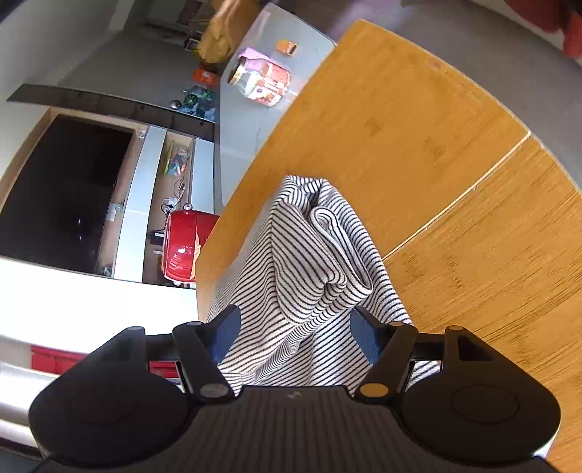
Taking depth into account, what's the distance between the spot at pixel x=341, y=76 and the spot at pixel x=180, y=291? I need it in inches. about 67.0 in
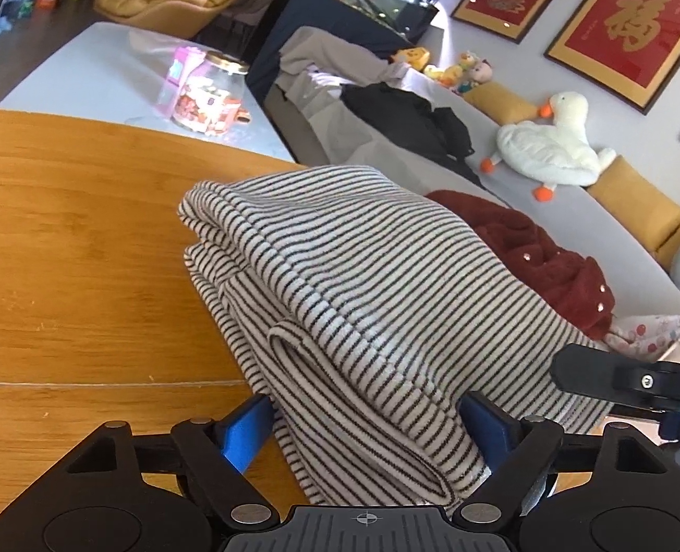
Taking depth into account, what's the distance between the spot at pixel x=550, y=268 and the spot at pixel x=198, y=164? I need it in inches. about 29.4 in
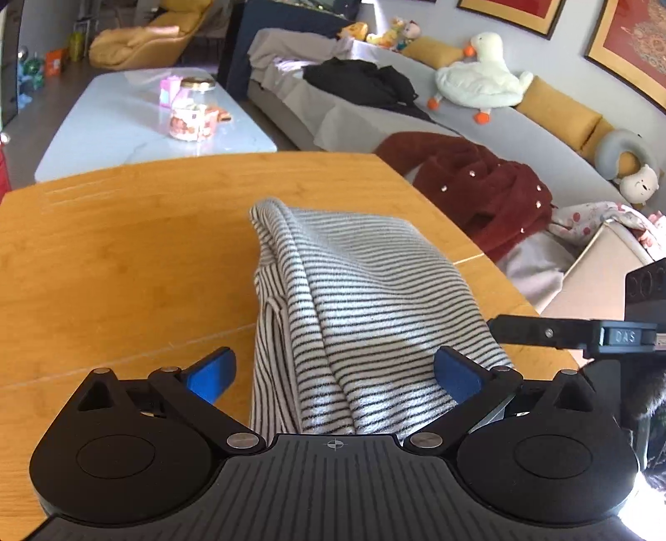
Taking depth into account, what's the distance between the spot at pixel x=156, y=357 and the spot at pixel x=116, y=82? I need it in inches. about 54.2 in
